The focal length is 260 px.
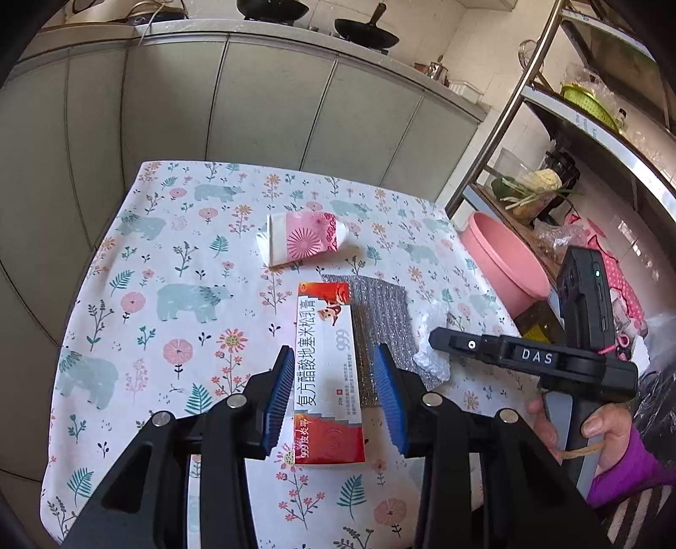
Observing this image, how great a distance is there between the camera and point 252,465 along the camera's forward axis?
12.6 centimetres

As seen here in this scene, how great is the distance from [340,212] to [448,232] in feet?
0.668

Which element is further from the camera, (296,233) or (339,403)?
(296,233)

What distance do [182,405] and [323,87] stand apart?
39.99 inches

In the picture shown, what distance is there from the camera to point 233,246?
0.243 metres

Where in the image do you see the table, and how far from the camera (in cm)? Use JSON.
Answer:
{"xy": [169, 296], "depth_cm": 18.2}

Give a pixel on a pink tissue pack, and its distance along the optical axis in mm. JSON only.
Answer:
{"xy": [305, 240], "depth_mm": 246}

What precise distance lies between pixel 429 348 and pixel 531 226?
2.301 ft

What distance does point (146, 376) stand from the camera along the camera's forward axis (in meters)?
0.135

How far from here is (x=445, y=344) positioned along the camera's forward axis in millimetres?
196

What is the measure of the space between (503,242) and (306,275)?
49.5 cm

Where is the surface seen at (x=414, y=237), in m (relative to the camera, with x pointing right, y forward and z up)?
(0.116, 0.375, 0.076)

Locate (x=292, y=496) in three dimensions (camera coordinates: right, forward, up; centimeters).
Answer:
(-2.7, 12.0, -12.8)

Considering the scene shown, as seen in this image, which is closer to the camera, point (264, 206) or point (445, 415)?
point (445, 415)

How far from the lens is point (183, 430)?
66 mm

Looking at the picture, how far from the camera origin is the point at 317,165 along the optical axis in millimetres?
1018

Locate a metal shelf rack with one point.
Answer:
(599, 130)

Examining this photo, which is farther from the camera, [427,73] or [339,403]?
[427,73]

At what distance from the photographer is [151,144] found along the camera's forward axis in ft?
2.279

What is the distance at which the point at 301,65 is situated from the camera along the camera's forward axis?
2.156 ft
